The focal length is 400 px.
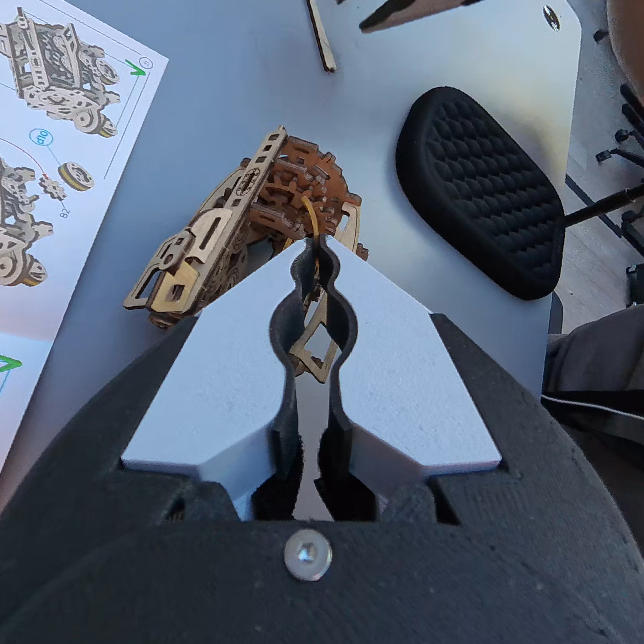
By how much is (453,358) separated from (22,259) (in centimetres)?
16.0

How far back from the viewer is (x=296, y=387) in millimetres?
211

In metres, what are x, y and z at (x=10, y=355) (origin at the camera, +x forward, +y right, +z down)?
(0.147, -0.113, 0.011)

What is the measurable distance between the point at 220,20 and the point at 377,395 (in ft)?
0.796

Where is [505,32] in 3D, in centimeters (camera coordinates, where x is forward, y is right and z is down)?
(38.8, 19.3, -30.6)

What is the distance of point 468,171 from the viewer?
11.27 inches

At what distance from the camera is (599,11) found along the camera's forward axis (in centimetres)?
262.9

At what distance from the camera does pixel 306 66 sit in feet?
0.796

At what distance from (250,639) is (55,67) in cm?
21.9

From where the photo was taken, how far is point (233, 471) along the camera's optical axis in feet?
0.233

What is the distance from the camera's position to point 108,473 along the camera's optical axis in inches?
2.62

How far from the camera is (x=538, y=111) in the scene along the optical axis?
0.399 m

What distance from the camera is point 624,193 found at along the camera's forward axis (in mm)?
836

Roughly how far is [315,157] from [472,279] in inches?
7.39

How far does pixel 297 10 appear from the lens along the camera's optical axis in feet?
0.800

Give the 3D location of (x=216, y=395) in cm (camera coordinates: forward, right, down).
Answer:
(7.8, -2.0, 1.3)

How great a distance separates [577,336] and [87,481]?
15.04 inches

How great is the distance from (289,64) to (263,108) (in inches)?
1.65
